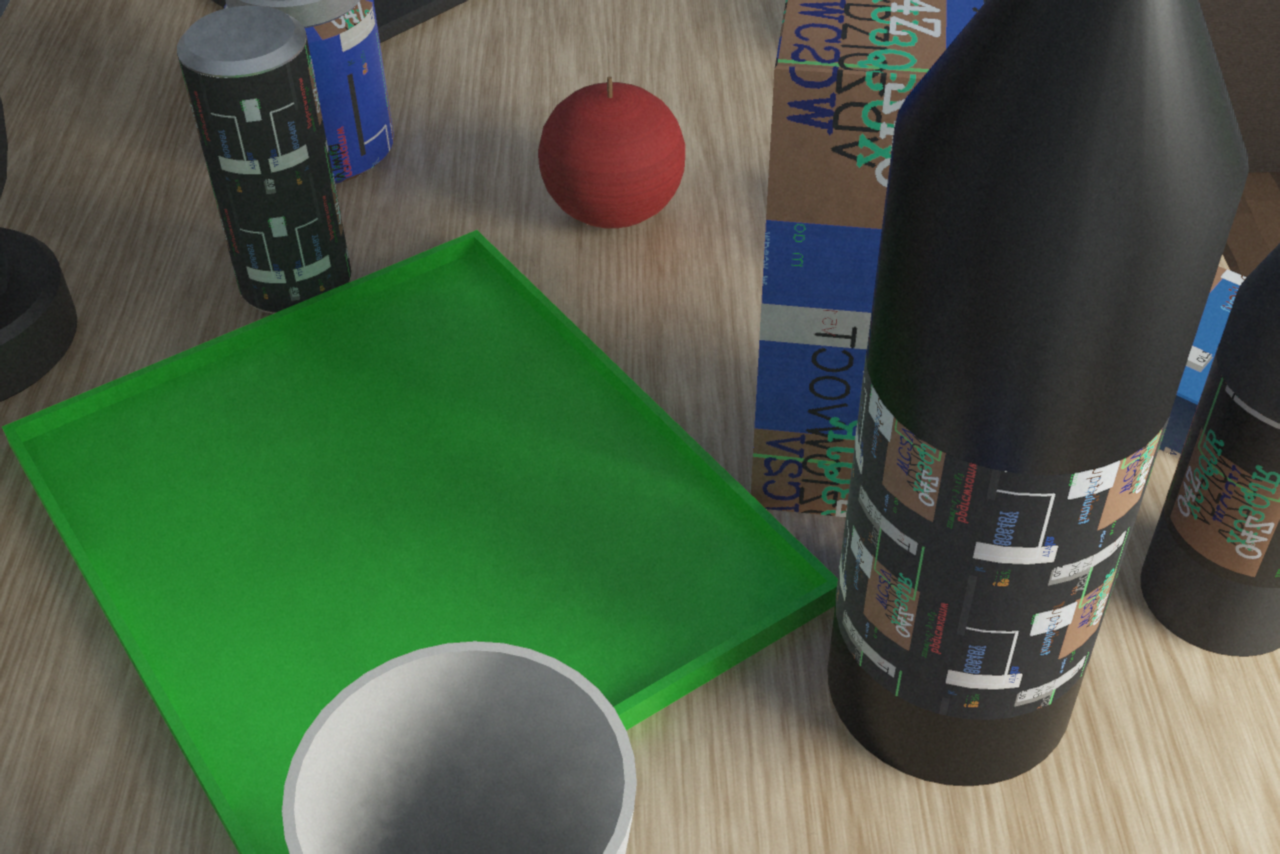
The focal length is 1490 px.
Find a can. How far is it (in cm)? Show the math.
Position in the image: (266, 153)
Edges: (208, 171), (326, 140)
Size in the image = √((326 − 208)² + (171 − 140)²) = 122 px
True size ≈ 5.2 cm
Distance from the camera = focal length × true size ÷ size in the image = 1490 × 5.2 ÷ 122 = 63.5 cm
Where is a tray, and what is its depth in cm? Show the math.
Position in the image: (400, 515)
Edges: (128, 655), (680, 426)
Size in the image = √((680 − 128)² + (655 − 426)²) = 598 px
True size ≈ 23.3 cm
Distance from the camera = focal length × true size ÷ size in the image = 1490 × 23.3 ÷ 598 = 58.1 cm
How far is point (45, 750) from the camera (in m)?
0.528
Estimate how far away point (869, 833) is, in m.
0.500
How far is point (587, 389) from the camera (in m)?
0.652
